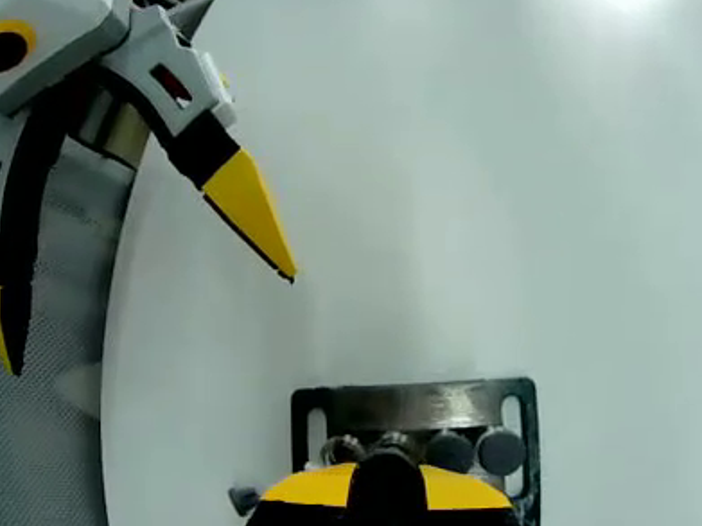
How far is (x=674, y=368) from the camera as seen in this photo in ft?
0.58

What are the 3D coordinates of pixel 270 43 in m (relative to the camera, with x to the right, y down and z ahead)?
(-0.086, -0.227, 0.342)

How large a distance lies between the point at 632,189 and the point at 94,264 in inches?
17.13

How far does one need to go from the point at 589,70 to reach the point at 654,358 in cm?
26.7

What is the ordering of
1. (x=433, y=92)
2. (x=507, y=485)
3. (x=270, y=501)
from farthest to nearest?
(x=433, y=92), (x=507, y=485), (x=270, y=501)

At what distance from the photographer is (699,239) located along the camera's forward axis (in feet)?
0.67

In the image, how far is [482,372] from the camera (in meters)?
0.20

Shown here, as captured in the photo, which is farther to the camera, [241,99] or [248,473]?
[241,99]

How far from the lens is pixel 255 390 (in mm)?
216

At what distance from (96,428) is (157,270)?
0.457 ft

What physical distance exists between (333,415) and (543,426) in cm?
12.1

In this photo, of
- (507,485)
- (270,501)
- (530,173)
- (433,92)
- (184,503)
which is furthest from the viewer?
(433,92)

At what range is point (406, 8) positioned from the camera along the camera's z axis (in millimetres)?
339

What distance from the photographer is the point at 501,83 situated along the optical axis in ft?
0.92

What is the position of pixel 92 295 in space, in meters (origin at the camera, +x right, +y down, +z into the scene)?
(-0.216, 0.023, 0.264)

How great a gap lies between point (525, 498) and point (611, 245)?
6.79 inches

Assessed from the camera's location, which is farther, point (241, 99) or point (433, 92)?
point (241, 99)

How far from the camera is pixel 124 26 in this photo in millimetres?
114

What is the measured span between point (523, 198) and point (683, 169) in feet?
0.56

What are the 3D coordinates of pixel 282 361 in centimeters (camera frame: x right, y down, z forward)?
(-4.1, 5.9, 22.0)

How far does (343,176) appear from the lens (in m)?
0.26

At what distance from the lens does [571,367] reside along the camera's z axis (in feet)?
0.63

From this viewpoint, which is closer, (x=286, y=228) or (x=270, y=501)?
(x=270, y=501)
